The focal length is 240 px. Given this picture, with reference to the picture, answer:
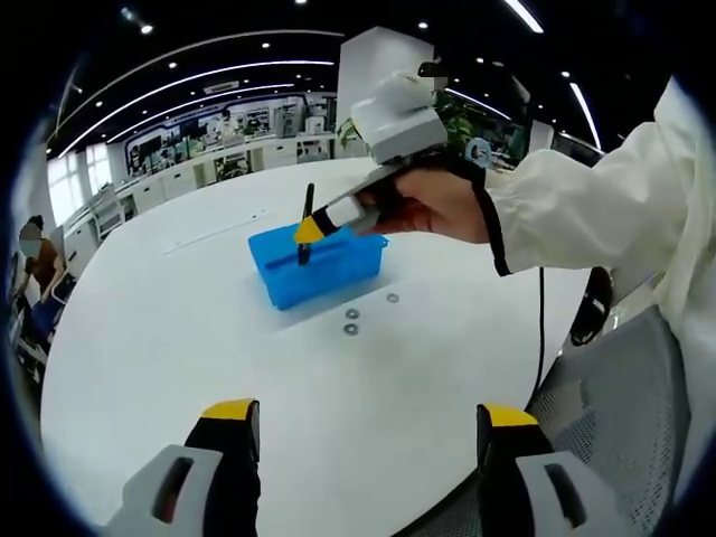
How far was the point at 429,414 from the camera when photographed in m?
0.189

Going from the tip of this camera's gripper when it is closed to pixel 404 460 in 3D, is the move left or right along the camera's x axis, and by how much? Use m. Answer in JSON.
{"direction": "right", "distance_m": 0.024}

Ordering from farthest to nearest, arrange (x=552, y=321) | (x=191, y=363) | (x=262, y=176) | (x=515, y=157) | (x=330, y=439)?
(x=515, y=157)
(x=262, y=176)
(x=552, y=321)
(x=191, y=363)
(x=330, y=439)

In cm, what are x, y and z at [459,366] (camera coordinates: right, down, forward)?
(9.4, 8.4, 22.9)

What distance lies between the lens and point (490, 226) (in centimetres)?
16.5

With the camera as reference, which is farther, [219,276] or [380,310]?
[219,276]

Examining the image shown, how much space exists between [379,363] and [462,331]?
0.361 feet

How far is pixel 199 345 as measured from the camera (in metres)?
0.222

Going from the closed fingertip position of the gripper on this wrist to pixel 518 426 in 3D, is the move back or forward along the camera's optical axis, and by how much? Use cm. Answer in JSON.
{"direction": "back", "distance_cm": 4.2}

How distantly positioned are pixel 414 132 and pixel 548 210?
119 millimetres

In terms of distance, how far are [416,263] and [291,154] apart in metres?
2.481

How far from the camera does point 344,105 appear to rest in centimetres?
248.9

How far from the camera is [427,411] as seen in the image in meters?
0.192

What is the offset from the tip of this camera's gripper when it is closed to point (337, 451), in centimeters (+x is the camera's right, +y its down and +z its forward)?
(-3.1, 7.6, 4.4)

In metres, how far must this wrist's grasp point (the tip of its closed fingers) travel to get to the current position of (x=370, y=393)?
0.098

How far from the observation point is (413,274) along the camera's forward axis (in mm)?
346

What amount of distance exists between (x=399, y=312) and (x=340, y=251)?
152 millimetres

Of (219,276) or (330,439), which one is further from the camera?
(219,276)

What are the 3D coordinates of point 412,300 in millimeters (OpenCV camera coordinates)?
(54, 16, 304)

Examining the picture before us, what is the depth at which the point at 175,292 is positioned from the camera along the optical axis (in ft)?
0.929

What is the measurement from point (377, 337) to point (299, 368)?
0.298ft

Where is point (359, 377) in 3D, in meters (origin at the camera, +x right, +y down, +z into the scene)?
(-0.010, 0.087, 0.216)

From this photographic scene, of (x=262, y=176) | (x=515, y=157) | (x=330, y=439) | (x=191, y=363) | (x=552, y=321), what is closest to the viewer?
(x=330, y=439)

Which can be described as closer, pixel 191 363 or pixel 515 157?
pixel 191 363

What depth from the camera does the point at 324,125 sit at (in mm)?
2648

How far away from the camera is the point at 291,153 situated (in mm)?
2172

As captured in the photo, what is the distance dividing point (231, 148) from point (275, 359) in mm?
2778
